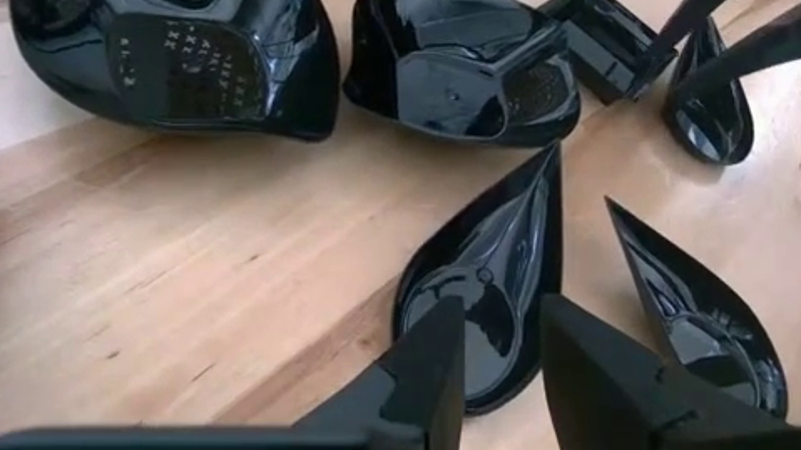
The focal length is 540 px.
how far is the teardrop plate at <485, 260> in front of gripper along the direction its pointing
6.0 centimeters forward.
